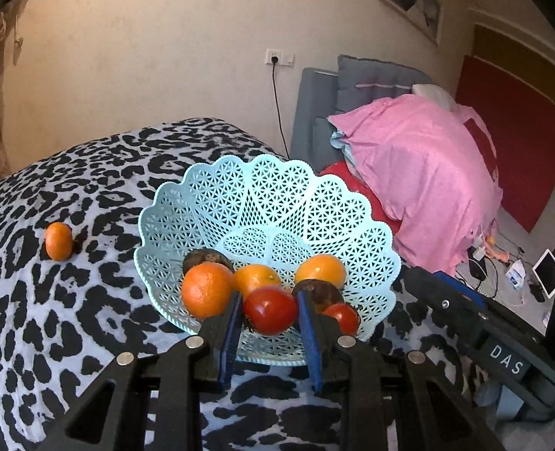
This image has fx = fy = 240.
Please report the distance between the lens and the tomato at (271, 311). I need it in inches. 4.3 in.
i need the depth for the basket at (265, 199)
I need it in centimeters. 26.6 cm.
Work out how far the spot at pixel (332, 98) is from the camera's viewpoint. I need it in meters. 1.236 m.
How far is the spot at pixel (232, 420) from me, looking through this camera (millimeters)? 113 mm.
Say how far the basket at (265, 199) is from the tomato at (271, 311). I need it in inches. 6.7 in.
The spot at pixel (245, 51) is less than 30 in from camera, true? Nope.
